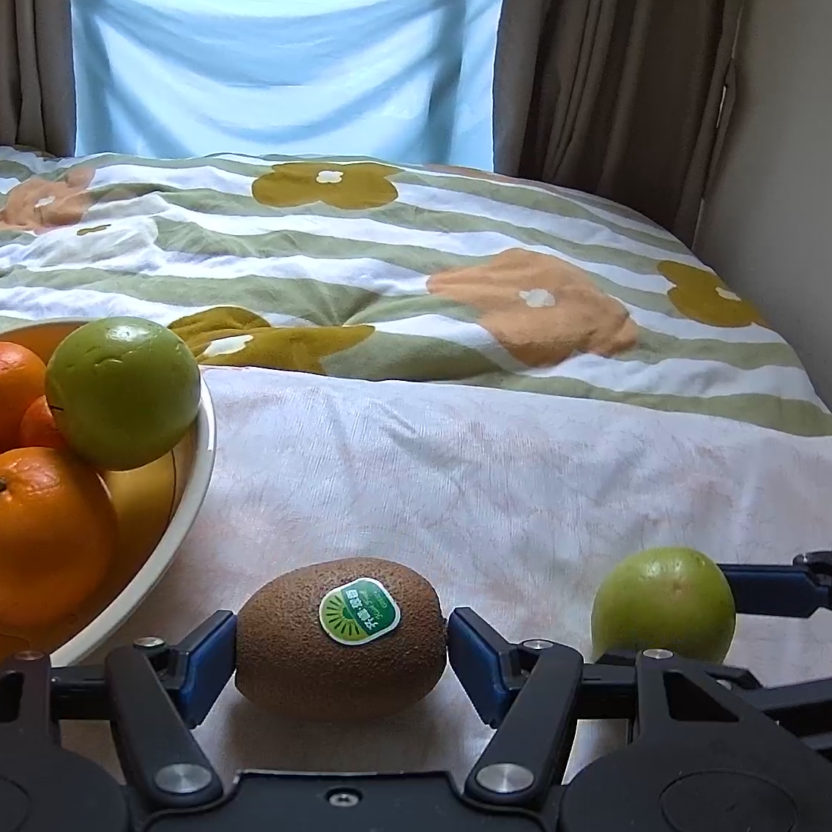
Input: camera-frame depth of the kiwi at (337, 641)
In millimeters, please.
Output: about 134 mm
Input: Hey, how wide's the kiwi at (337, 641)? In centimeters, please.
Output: about 5.5 cm
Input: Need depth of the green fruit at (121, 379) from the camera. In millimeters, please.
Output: about 158 mm
